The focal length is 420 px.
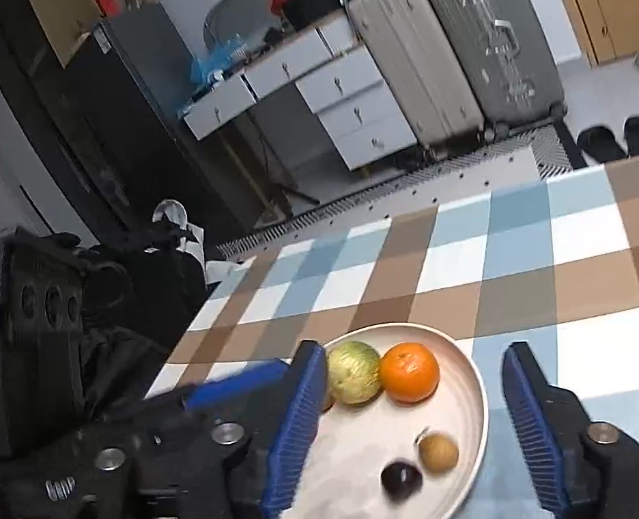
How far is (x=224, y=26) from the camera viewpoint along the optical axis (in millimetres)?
2303

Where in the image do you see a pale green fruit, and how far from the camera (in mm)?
(353, 371), 311 mm

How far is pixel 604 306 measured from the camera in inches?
10.32

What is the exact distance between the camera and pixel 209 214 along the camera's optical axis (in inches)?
99.83

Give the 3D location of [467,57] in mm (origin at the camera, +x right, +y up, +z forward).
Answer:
(569, 833, 1490)

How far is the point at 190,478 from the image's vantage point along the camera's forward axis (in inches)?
2.95

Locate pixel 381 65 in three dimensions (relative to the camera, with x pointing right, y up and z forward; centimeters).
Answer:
(23.6, 83.4, 165.3)

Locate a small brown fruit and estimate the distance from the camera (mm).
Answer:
(438, 452), 235 mm

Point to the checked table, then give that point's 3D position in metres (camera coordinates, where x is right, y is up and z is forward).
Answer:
(633, 270), at (0.248, -0.010, 0.266)

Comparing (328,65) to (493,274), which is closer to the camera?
(493,274)

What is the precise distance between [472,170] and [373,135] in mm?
569

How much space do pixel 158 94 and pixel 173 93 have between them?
126 millimetres

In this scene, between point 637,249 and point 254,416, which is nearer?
point 254,416

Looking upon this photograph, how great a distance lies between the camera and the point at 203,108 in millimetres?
2133

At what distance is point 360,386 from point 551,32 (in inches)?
96.26

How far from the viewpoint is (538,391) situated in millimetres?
92

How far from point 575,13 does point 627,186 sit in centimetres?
224.6

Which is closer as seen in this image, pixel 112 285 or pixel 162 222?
pixel 112 285

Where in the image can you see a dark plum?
[401, 480]

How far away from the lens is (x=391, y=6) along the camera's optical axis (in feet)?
4.81

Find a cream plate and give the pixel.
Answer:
(473,405)

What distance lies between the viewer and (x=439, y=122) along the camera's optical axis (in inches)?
67.93
